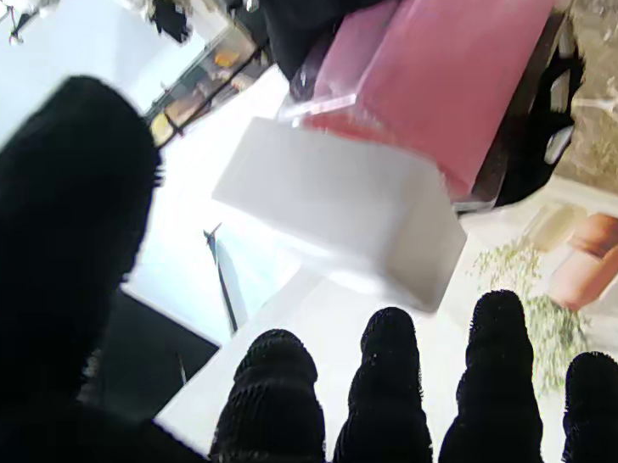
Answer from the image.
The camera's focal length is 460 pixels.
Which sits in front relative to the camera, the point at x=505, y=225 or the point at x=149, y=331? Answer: The point at x=505, y=225.
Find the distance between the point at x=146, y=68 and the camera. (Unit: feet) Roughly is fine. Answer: ~10 ft.
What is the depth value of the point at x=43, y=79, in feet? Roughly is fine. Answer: ~10 ft.
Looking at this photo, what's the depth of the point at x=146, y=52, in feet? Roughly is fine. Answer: ~10 ft.
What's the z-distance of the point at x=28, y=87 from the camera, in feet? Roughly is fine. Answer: ~10 ft.
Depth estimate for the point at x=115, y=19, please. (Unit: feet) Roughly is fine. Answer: ~10 ft.
